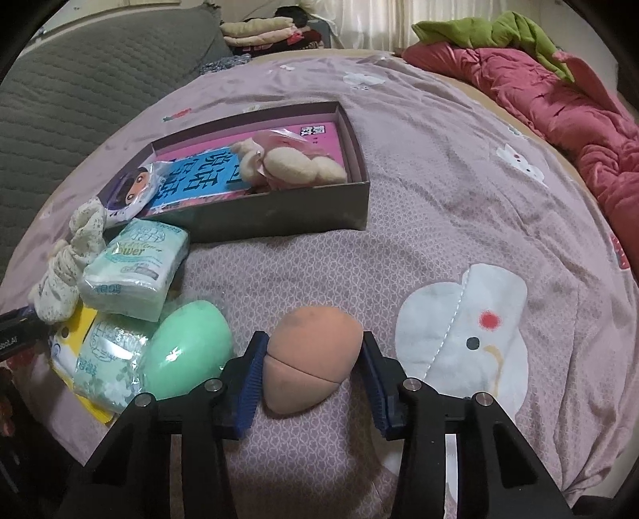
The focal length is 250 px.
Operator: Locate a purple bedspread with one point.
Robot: (x=459, y=208)
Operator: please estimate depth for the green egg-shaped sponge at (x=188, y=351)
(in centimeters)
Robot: Roughly 9.2 centimeters.
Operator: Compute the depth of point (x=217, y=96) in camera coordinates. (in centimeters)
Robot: The depth is 43.7 centimeters.
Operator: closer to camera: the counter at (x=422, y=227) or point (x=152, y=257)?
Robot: I'd need a view that shows the counter, and this one doesn't.
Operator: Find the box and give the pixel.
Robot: (x=280, y=224)
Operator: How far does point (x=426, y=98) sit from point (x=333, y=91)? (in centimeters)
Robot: That's roughly 18.4 centimeters.
